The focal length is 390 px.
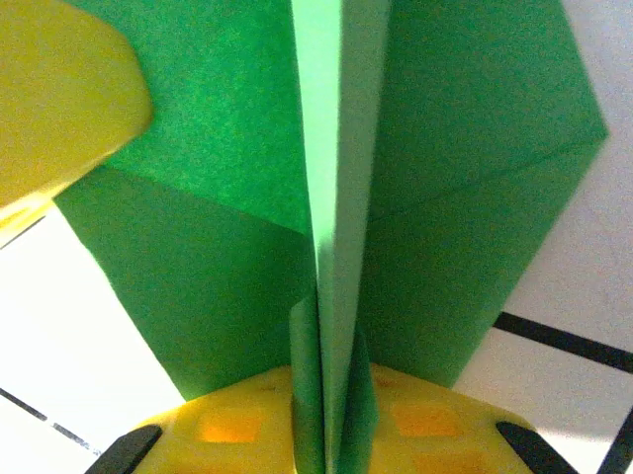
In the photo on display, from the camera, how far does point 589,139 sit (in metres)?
0.063

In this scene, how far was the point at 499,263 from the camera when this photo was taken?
71 millimetres

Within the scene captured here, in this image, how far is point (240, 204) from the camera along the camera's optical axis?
66mm

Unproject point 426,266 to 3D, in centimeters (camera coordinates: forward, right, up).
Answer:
(7.3, 2.1, -0.5)

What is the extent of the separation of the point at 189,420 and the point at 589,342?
74 mm

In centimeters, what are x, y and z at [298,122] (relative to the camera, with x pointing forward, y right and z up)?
(6.1, -0.3, 1.9)

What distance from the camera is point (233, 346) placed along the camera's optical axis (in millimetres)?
75

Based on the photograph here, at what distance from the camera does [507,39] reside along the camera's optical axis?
60mm

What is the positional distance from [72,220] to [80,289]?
2.99 inches

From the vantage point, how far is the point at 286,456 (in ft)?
0.198

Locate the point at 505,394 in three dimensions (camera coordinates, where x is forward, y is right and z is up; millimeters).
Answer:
(81, 40, -32)

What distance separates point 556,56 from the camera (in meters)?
0.060

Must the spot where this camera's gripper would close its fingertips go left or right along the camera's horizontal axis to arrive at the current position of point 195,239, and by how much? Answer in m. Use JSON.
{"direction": "left", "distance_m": 0.023}

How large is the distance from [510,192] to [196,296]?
5.8cm

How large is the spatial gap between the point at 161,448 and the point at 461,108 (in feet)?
0.235

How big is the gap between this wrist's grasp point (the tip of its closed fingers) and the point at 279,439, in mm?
34

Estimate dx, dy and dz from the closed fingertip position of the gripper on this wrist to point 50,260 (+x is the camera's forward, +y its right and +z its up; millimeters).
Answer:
(36, -91, 28)

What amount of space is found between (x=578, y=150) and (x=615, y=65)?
1.5 cm

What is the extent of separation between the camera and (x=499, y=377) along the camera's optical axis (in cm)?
8.1

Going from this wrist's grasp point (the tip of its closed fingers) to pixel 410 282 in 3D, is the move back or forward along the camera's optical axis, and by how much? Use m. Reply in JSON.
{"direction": "back", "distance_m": 0.019}

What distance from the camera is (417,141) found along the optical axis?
6.6 cm
